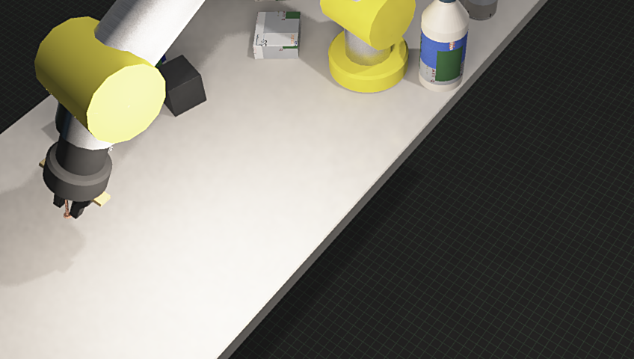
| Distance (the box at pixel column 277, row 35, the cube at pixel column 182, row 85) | 0.19 metres |
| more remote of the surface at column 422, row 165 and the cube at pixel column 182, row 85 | the surface at column 422, row 165 |
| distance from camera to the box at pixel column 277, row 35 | 1.33 metres |
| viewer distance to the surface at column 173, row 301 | 1.08 metres |
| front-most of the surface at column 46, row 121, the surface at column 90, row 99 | the surface at column 90, row 99 |
